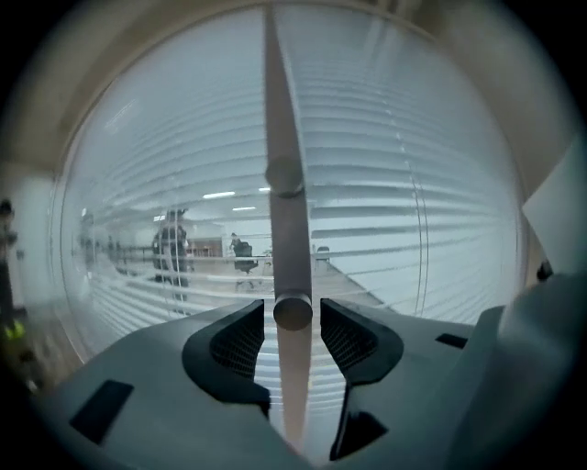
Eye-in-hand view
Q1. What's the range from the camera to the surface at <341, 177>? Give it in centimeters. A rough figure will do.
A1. 16 cm.

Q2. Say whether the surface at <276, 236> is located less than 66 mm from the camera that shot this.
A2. No.

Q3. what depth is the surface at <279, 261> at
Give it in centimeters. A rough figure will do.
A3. 11 cm.

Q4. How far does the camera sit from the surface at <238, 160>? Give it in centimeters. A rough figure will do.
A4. 16 cm.

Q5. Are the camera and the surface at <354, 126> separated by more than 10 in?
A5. No.

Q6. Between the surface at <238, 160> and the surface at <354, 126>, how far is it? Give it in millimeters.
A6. 167 mm.

